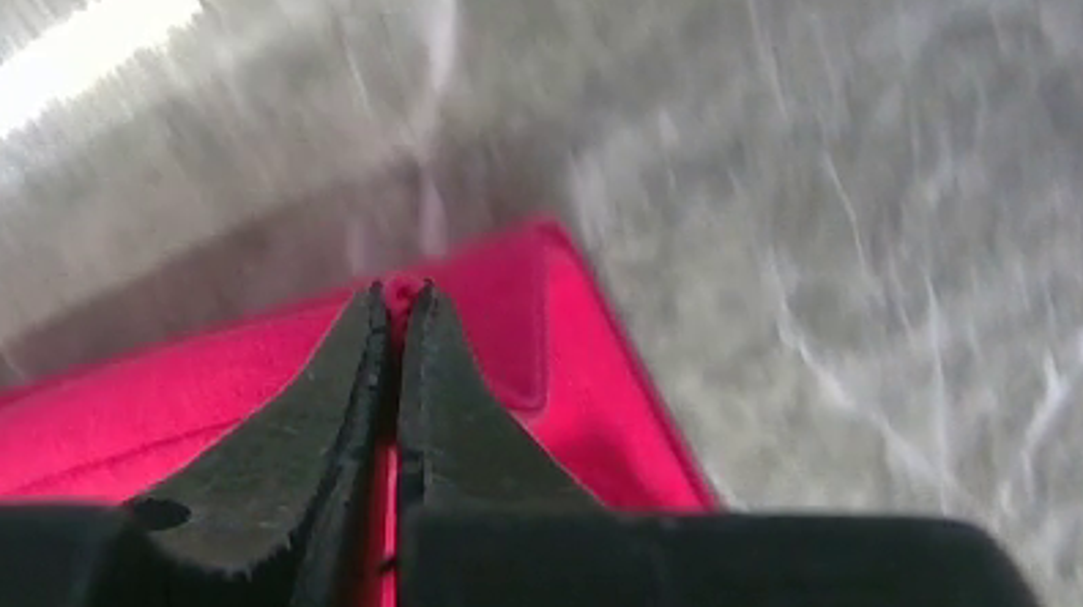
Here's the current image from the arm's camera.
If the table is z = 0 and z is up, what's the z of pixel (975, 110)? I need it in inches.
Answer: 0.0 inches
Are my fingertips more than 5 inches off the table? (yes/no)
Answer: no
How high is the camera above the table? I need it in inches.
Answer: 8.0 inches
